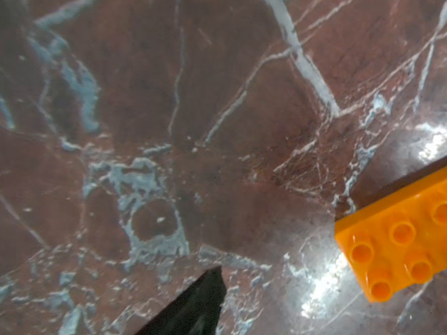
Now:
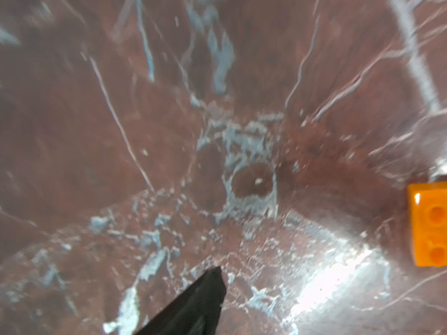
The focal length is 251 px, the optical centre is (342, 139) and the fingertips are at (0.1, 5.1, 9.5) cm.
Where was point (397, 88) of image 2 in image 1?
[289, 94]
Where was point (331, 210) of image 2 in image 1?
[246, 237]
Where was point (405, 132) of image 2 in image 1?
[308, 141]
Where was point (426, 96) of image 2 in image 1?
[323, 97]
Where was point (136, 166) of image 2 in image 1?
[22, 226]
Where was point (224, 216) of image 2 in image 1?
[133, 263]
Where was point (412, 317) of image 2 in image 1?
[356, 330]
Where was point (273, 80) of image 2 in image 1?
[148, 107]
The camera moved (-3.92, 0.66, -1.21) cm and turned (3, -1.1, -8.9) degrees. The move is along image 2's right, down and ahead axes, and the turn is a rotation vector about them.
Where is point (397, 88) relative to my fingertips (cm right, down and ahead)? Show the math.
Same point in image 1: (289, 94)
Lens distortion: small
With the camera's turn undone = (289, 94) rotated by (-3, 1.1, 8.9) degrees = (301, 100)
Shift in x = 301 - 397 = -96 px
Pixels from centre = 301 - 342 = -41 px
Depth = (focal length * move right - pixels from centre * move ahead) / shift = (251 * (-3.92) - (-41) * (-1.21)) / (-96) = (-983.92 - 49.61) / (-96) = -1033.53 / (-96) = 10.8 cm
Right of the camera ≈ 2.4 cm
Down from the camera ≈ -2.0 cm
From the fingertips = (right, down, depth) - fingertips = (2.4, -2.0, 10.8) - (0.1, 5.1, 9.5) = (2.3, -7.1, 1.3) cm
Would closing now pinch that exact spot? no
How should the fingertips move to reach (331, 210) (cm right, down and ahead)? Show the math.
Same point in image 1: (246, 237)
Lens distortion: small
With the camera's turn undone = (246, 237) rotated by (-3, 1.1, 8.9) degrees = (234, 236)
Shift in x = 234 - 331 = -97 px
Pixels from centre = 234 - 342 = -108 px
Depth = (focal length * move right - pixels from centre * move ahead) / shift = (251 * (-3.92) - (-108) * (-1.21)) / (-97) = (-983.92 - 130.68) / (-97) = -1114.6 / (-97) = 11.5 cm
Right of the camera ≈ -0.5 cm
Down from the camera ≈ 3.1 cm
From the fingertips = (right, down, depth) - fingertips = (-0.5, 3.1, 11.5) - (0.1, 5.1, 9.5) = (-0.6, -2.0, 2.0) cm
Would closing now pinch that exact spot? no
